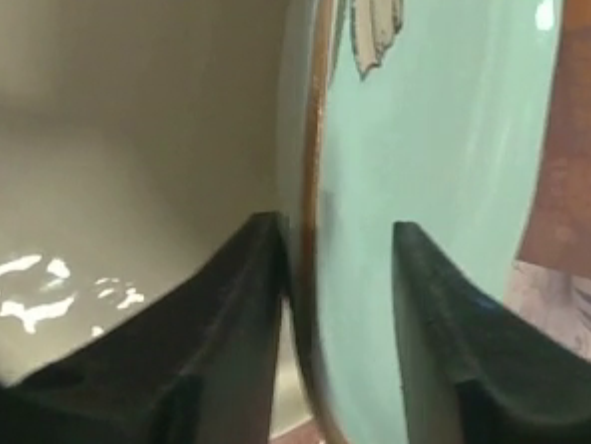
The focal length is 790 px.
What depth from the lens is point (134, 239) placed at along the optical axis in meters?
0.187

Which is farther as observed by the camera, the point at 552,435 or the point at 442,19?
the point at 442,19

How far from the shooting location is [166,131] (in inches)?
7.25

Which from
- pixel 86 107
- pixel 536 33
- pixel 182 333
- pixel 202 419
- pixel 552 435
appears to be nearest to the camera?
pixel 552 435

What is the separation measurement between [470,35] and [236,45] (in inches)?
2.39

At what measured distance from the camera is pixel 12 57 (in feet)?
0.497

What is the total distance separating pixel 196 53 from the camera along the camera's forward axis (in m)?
0.183

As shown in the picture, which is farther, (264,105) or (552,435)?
(264,105)

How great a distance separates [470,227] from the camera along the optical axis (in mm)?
226

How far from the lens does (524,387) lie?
0.073 metres

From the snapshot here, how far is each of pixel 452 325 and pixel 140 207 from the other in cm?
10.9

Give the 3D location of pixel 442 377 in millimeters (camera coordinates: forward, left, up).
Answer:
(79, -15, -15)

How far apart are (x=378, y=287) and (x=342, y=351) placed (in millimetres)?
24

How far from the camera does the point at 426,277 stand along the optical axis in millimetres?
110

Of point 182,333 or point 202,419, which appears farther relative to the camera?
point 182,333

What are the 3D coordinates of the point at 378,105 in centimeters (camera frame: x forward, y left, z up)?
(17.0, -1.8, 2.6)

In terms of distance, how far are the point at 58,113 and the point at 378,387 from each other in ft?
0.288

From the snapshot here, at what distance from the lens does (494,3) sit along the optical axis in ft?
0.667

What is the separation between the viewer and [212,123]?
19.3cm

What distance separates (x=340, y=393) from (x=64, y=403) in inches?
3.39

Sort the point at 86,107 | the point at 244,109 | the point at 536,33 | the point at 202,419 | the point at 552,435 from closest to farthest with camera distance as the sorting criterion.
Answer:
1. the point at 552,435
2. the point at 202,419
3. the point at 86,107
4. the point at 244,109
5. the point at 536,33

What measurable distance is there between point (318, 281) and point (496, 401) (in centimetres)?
7.4

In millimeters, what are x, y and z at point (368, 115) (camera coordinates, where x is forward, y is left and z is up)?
(167, -16, 23)
